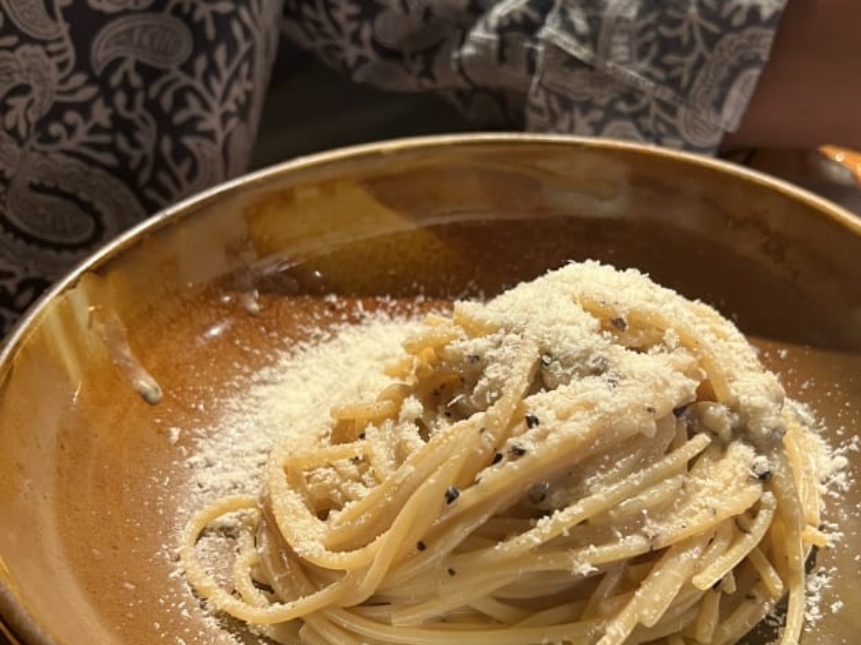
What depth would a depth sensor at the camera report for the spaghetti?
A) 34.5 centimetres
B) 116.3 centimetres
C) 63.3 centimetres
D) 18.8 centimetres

A

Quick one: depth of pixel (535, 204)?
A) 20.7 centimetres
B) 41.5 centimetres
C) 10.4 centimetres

B

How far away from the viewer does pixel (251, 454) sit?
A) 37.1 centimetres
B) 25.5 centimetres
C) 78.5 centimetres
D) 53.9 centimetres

A

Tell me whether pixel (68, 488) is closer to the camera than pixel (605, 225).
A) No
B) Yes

B

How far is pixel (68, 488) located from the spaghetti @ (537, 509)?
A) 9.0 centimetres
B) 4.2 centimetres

A

